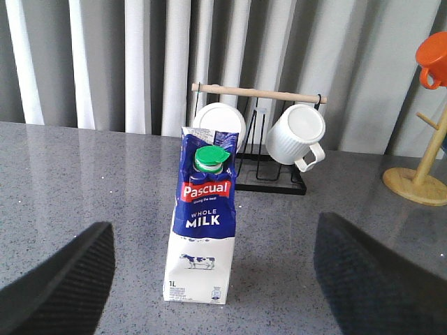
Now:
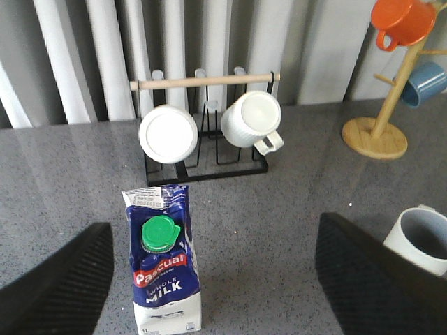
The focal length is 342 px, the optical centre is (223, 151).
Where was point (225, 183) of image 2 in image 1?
[262, 196]
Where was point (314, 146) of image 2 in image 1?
[354, 183]
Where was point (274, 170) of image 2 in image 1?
[311, 195]
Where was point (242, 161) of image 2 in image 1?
[280, 182]
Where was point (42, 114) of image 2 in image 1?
[105, 119]
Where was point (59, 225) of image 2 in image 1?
[104, 199]
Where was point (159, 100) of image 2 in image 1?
hidden
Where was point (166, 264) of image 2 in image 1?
[211, 190]
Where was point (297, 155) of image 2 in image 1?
[336, 186]
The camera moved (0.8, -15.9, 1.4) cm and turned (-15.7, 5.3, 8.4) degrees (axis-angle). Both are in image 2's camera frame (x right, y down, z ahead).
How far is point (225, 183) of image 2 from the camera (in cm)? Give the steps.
Match in image 1: (262, 196)
Lens distortion: small
Without the rotation = (262, 196) rotated by (15.7, -5.3, -8.4) degrees = (229, 98)
Parallax in y = 98 - 183 = -85 px
Pixels from centre = 98 - 151 = -53 px
Depth = (focal length * move down - pixels from centre * move ahead) / parallax = (342 * (-15.9) - (-53) * 1.4) / (-85) = (-5437.8 - (-74.2)) / (-85) = -5363.6 / (-85) = 63.1 cm
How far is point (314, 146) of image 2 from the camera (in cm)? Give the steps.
Match in image 1: (354, 183)
Lens distortion: small
Without the rotation = (354, 183) rotated by (15.7, -5.3, -8.4) degrees = (317, 72)
Parallax in y = 72 - 146 = -74 px
Pixels from centre = 72 - 151 = -79 px
Depth = (focal length * move down - pixels from centre * move ahead) / parallax = (342 * (-15.9) - (-79) * 1.4) / (-74) = (-5437.8 - (-110.6)) / (-74) = -5327.2 / (-74) = 72.0 cm
